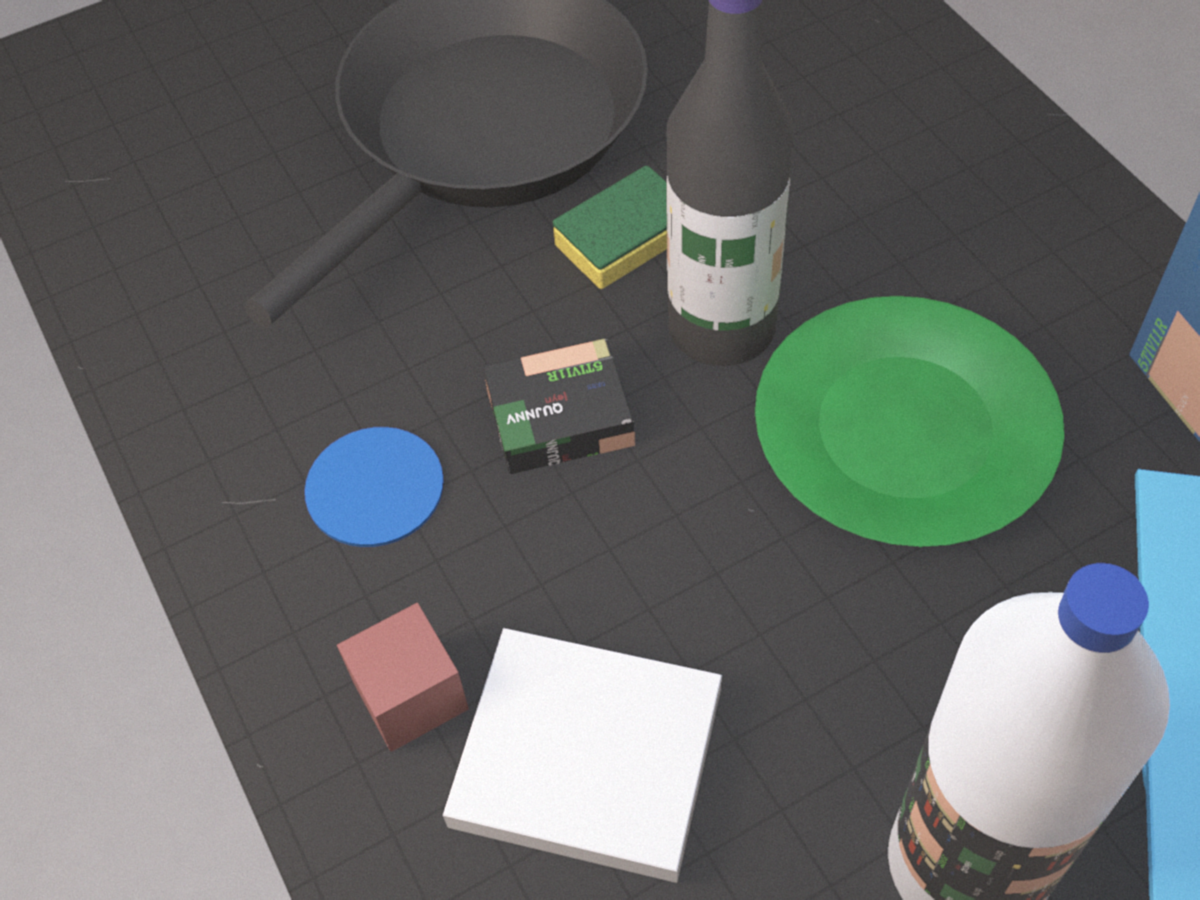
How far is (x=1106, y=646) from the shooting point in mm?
541

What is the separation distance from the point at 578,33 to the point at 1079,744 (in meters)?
0.78

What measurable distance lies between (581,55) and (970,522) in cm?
51.7

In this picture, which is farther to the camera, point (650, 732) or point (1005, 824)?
point (650, 732)

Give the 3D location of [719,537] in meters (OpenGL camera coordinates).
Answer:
(0.076, -0.056, -0.920)

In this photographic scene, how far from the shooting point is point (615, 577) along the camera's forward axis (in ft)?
2.98

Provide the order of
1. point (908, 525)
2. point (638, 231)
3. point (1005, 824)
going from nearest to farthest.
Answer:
1. point (1005, 824)
2. point (908, 525)
3. point (638, 231)

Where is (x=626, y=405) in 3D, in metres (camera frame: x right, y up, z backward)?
(0.017, 0.029, -0.944)

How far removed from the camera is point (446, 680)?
0.82 meters

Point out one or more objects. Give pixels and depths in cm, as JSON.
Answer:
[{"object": "plate", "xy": [909, 421], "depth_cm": 95.8}, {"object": "coaster", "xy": [374, 487], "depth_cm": 94.8}]

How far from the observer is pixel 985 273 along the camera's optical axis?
1031 millimetres

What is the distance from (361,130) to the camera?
1.10 metres

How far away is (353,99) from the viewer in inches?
43.90

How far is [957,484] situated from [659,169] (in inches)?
13.65

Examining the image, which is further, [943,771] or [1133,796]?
[1133,796]

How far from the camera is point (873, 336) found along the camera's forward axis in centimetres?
99.1

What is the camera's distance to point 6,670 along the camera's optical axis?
5.743 feet

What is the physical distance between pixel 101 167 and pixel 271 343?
0.785ft
